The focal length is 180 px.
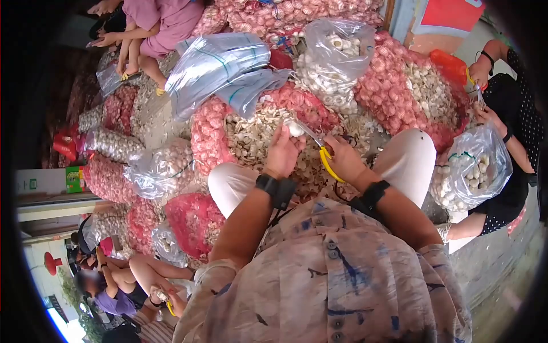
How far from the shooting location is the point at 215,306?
16.3 cm

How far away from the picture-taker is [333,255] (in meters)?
0.195

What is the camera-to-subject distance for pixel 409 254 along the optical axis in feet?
0.539

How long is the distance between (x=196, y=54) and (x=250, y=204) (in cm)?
82.7

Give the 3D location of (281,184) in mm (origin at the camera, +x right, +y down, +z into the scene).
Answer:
(-6, 4, 377)

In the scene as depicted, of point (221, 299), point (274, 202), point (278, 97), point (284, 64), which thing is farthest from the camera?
point (284, 64)

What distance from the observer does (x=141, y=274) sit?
607 millimetres

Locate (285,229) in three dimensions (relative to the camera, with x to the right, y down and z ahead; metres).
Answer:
(0.002, 0.089, 0.326)

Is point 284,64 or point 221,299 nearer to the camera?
point 221,299

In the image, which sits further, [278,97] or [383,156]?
[278,97]

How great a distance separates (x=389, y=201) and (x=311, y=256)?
22.7cm

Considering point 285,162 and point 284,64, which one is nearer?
point 285,162

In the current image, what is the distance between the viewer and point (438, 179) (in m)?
0.517

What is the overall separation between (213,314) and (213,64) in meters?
1.029

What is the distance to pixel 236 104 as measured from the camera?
585 millimetres

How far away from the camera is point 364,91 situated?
24.64 inches

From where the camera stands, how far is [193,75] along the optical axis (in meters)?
0.772

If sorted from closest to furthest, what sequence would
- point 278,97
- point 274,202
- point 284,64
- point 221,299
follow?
point 221,299 < point 274,202 < point 278,97 < point 284,64

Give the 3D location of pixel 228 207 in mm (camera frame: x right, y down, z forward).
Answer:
(-156, 68, 471)

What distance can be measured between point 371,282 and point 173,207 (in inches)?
51.83

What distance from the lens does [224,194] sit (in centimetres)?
47.5

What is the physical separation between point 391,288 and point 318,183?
0.640 m

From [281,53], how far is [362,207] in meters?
0.892
